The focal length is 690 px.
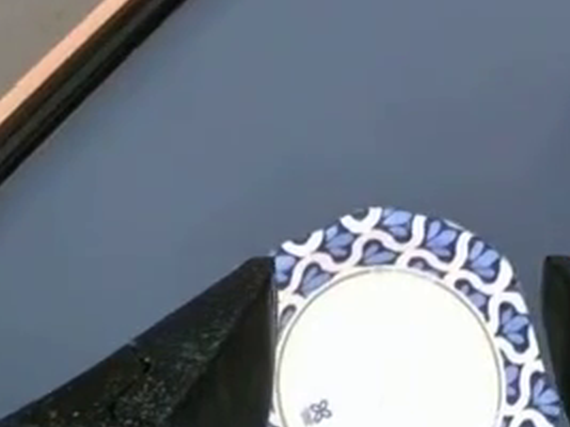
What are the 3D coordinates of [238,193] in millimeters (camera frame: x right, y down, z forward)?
(-30, -14, 457)

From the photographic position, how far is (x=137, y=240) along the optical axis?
1.491 ft

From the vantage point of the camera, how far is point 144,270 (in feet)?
1.472

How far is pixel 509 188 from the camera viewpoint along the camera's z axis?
0.441 metres

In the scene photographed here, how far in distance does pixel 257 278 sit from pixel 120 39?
41.9 cm

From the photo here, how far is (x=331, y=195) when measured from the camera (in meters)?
0.451

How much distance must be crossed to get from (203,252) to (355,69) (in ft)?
0.533

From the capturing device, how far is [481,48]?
472 millimetres

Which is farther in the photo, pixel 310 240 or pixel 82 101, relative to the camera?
pixel 82 101

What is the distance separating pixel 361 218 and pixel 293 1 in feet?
0.616

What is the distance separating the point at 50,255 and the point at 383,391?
22.6 centimetres

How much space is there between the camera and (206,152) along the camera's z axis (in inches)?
18.42

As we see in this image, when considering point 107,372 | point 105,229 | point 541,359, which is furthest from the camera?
point 105,229

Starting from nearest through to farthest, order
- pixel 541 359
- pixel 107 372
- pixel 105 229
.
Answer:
1. pixel 107 372
2. pixel 541 359
3. pixel 105 229

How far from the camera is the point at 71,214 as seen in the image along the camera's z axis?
46.4 cm

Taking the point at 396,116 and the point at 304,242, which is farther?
the point at 396,116

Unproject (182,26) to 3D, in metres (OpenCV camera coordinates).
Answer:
(-0.073, -0.134, 0.496)

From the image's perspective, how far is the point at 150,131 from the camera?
0.475 metres

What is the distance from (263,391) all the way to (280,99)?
0.393 m

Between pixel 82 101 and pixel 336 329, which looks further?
pixel 82 101

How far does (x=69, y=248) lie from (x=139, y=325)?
0.069m

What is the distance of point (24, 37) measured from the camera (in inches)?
59.39

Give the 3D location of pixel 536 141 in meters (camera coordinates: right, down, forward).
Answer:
(0.169, -0.048, 0.448)
